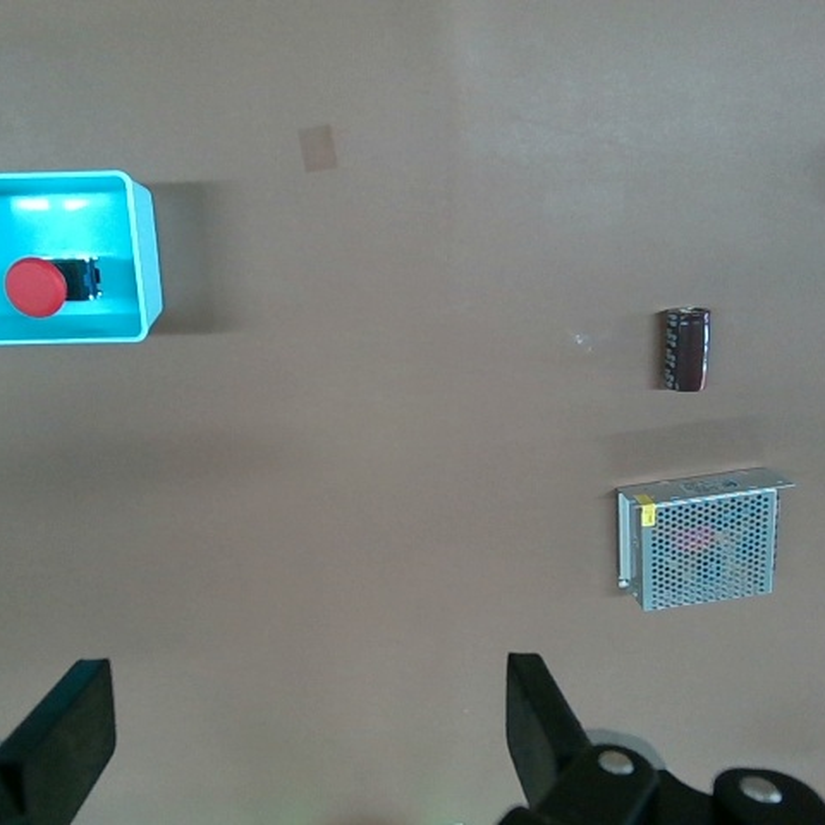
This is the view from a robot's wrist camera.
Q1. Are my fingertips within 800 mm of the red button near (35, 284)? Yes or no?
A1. Yes

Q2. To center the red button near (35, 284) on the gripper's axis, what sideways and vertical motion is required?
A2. Left by 192 mm, up by 125 mm

